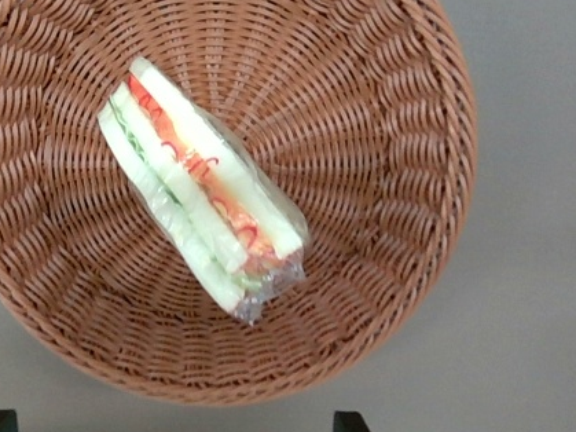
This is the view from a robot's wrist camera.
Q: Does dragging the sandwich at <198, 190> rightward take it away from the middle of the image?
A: No
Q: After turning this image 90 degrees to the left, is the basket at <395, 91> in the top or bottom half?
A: Top
